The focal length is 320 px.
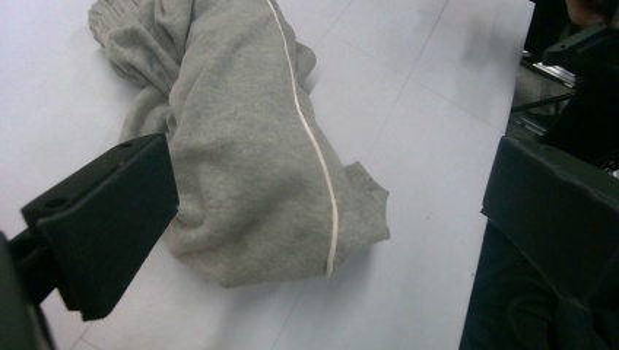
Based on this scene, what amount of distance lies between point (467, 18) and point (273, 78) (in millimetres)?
320

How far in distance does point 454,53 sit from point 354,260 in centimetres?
26.2

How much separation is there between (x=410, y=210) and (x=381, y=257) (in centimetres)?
4.6

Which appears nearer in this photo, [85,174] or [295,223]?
[85,174]

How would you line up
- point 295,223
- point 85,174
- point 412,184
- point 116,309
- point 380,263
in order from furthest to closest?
point 412,184 > point 380,263 > point 116,309 > point 295,223 > point 85,174

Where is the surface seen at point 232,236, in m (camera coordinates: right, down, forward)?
(-0.038, 0.031, 0.158)

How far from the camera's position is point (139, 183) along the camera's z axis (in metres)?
0.073

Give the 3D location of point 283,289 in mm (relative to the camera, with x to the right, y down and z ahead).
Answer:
(-15, 72, 197)

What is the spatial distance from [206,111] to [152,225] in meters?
0.091

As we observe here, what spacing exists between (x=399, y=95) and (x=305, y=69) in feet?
0.317

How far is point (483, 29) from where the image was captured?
372mm

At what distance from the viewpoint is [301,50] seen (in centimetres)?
25.3

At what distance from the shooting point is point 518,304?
0.866 feet

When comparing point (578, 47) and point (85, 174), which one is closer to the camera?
point (85, 174)

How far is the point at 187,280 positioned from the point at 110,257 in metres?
0.137

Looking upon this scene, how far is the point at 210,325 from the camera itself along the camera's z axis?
180 millimetres

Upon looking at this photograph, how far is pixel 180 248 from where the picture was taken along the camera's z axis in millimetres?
163

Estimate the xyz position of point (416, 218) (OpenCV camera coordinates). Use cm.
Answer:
(8.2, 3.3, 23.8)

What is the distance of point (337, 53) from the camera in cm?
30.0

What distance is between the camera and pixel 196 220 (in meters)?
0.159

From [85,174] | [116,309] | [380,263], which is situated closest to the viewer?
[85,174]

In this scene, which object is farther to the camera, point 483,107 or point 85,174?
point 483,107

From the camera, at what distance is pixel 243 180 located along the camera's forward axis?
0.492ft
